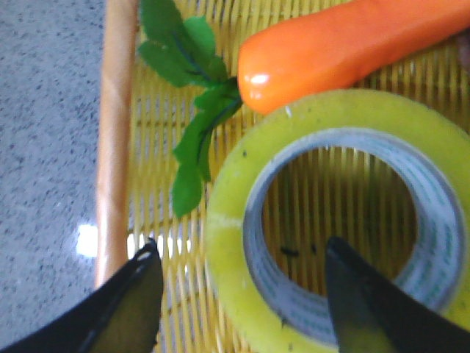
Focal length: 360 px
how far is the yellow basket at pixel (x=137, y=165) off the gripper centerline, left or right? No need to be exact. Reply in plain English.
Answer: Relative to the jaws, the side-to-side position of the yellow basket at pixel (x=137, y=165) is 2 inches to the left.
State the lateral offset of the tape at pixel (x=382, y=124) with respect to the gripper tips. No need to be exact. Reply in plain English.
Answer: For the fingers to line up with the tape at pixel (x=382, y=124), the hand should shift 2 inches to the right.
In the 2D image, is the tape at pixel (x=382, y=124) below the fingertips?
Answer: No.
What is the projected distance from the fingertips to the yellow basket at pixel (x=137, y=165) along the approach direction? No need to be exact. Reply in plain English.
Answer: The approach depth from the fingertips to the yellow basket at pixel (x=137, y=165) is about 2 inches.
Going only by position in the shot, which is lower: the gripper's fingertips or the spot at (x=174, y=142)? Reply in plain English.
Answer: The gripper's fingertips are lower in the shot.
